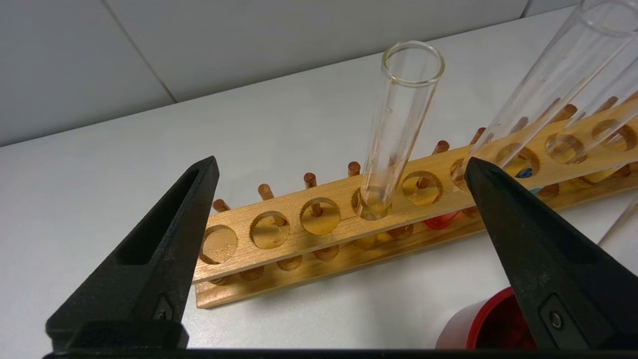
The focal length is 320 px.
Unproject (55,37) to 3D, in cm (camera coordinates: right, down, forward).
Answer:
(-22.0, -11.8, 26.9)

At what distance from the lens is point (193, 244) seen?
0.314 feet

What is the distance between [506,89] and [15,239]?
0.49m

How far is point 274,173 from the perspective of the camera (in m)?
0.30

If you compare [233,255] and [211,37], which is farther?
[211,37]

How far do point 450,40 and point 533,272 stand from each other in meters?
0.34

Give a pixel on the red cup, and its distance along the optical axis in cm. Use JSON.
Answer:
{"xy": [479, 324], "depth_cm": 14.5}

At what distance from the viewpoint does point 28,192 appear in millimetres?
315

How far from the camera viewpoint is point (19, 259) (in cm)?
28.2

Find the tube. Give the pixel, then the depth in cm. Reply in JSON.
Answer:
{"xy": [399, 129], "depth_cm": 11.1}

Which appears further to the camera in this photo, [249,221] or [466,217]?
[466,217]

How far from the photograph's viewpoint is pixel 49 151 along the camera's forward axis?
33.8 centimetres

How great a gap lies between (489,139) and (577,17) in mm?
66

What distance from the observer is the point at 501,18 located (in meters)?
0.36

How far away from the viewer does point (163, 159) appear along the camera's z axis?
1.041 feet

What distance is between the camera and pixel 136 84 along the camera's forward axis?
0.33 meters

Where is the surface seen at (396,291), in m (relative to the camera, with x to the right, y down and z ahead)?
(0.060, 0.085, 0.240)

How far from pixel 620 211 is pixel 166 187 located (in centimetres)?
38.5

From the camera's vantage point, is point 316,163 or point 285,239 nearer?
point 285,239
